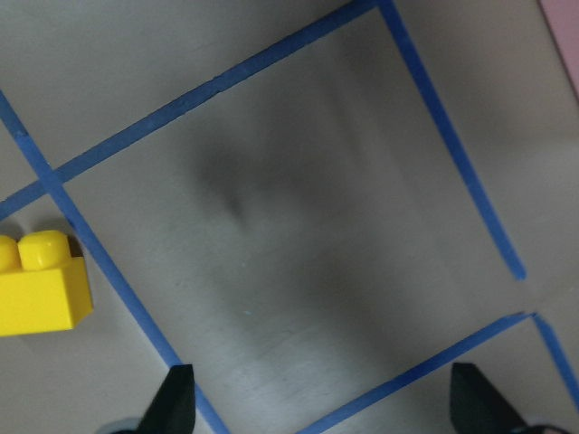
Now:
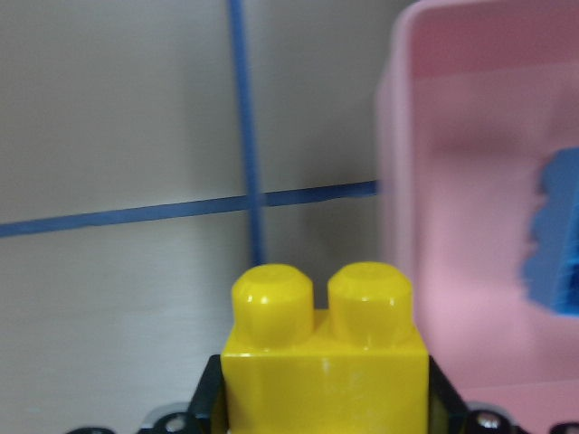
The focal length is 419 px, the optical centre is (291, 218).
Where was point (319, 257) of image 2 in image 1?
[472, 29]
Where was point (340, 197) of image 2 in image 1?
out of view
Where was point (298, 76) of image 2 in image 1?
out of view
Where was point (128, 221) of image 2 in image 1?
[258, 75]
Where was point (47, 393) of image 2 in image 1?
[244, 298]
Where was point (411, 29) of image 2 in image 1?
out of view
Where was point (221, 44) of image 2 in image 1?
out of view
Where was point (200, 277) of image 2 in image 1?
[356, 104]
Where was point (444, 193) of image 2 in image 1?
out of view
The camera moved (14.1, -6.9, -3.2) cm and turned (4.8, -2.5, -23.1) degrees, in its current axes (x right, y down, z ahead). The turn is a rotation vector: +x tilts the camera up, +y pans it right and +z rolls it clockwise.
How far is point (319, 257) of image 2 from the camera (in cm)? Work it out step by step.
In image 1: (472, 29)
Lens distortion: small
Without the rotation = (472, 29) rotated by (-4.8, 2.5, 23.1) degrees = (542, 153)
Parallax in x = 542 - 319 = 223 px
Pixels from centre = 542 - 291 = 251 px
Depth = (focal length * move right - pixels from centre * move ahead) / parallax = (419 * 14.1 - 251 * (-3.2)) / 223 = (5907.9 - (-803.2)) / 223 = 6711.1 / 223 = 30.1 cm
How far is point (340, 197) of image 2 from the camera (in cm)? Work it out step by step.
In image 1: out of view, so can't triangulate
Depth ≈ 29.6 cm
